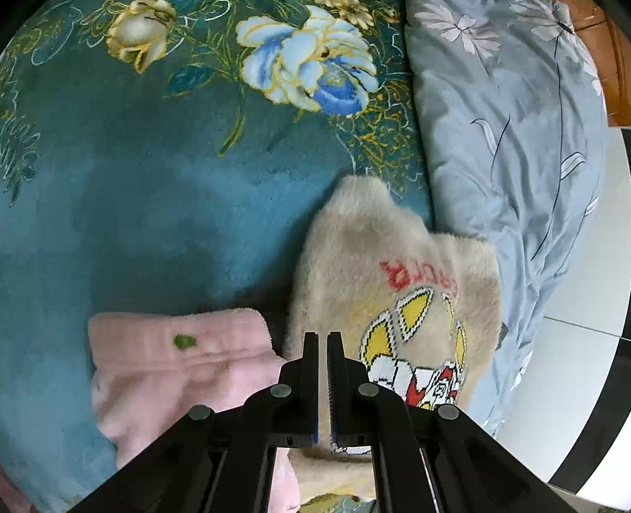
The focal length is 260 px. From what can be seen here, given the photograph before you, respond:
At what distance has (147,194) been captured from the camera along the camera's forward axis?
187 mm

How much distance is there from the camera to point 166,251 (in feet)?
0.655

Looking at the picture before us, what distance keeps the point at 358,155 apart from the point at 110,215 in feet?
0.828

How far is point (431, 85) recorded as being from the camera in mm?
276

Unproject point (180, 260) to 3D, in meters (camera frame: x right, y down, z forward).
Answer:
(-0.118, 0.003, 0.205)

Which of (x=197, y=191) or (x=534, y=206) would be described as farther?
(x=534, y=206)

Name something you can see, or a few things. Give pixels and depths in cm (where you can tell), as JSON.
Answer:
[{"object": "dark green flowered bed blanket", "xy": [151, 185], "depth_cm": 18.8}, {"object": "soft pink fluffy garment", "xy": [181, 367]}, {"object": "pale blue flowered quilt", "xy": [510, 131], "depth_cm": 27.4}]

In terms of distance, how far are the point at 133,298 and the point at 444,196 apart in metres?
0.370

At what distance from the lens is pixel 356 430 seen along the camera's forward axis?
0.061m

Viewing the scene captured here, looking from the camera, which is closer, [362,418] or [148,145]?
[362,418]

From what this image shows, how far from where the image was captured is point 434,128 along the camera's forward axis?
288 mm

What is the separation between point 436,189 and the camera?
0.308m

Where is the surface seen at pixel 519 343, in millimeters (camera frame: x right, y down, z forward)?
(416, 171, 382)

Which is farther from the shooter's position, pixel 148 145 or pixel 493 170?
pixel 493 170

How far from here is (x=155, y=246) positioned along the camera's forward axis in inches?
7.69

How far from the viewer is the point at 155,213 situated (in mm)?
192

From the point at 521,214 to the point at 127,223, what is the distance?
519 mm

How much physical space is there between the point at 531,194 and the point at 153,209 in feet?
1.651
